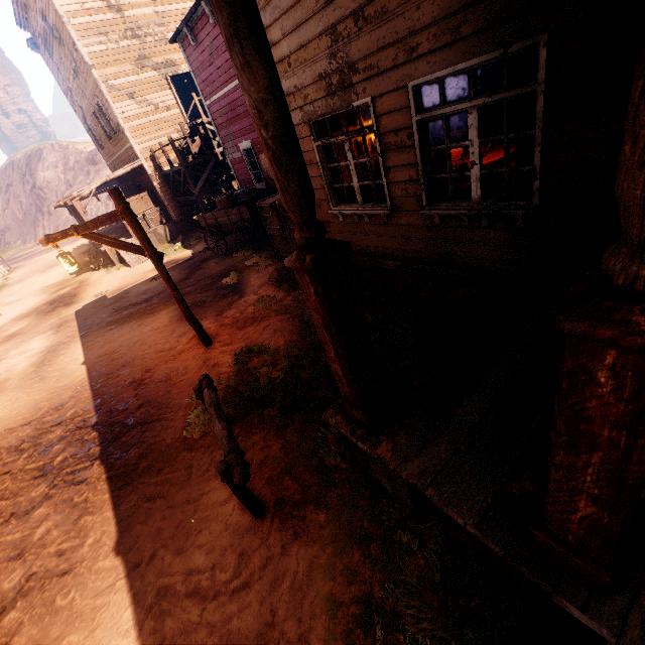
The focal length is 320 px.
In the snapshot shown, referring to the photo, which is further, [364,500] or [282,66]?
[282,66]

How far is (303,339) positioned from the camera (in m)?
6.20

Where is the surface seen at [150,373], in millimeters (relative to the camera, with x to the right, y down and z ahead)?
(-3678, 1089, 6902)

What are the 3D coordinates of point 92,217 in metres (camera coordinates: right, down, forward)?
(-35.93, -16.43, 50.31)

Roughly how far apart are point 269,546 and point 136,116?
2002cm

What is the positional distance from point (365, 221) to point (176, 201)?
15710 mm

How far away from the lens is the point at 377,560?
9.50ft

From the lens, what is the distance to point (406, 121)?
4.00m

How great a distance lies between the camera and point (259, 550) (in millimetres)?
3260

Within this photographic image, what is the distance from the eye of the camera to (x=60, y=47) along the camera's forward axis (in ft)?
53.4

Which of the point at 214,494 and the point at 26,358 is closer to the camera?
the point at 214,494

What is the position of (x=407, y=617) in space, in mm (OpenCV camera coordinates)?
(666, 2305, 2521)

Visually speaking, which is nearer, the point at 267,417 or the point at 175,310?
the point at 267,417

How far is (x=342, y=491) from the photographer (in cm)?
352

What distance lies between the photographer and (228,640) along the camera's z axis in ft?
9.07

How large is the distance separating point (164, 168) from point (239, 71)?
19147 mm

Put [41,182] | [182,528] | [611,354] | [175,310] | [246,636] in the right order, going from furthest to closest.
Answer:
[41,182] → [175,310] → [182,528] → [246,636] → [611,354]

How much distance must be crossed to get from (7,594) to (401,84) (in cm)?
751

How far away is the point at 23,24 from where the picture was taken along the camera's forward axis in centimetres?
1853

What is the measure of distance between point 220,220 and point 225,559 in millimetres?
10942

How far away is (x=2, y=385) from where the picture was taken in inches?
346

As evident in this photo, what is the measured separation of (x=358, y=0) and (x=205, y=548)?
20.6ft

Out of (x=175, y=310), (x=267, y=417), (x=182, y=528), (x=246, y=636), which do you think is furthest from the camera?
(x=175, y=310)
